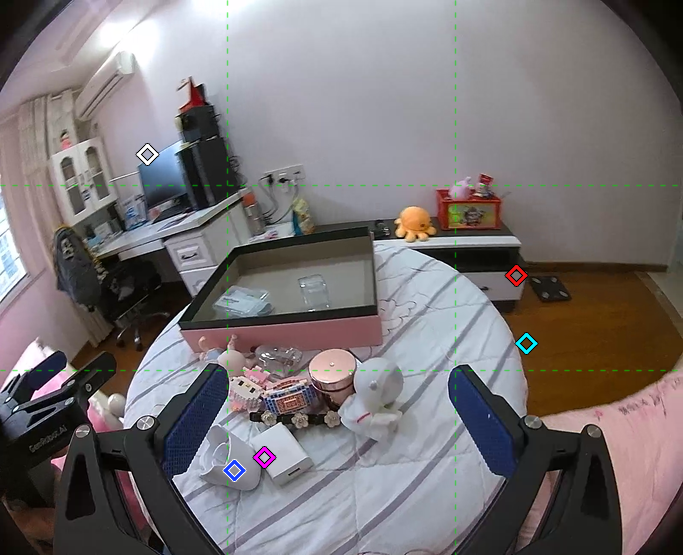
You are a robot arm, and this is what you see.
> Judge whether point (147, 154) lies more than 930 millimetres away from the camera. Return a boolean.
True
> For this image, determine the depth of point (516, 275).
1093 millimetres
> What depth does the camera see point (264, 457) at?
195 millimetres
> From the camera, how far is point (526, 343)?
1017 millimetres
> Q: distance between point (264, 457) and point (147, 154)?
2238 millimetres
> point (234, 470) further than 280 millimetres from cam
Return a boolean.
False
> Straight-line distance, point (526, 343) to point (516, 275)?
341 millimetres
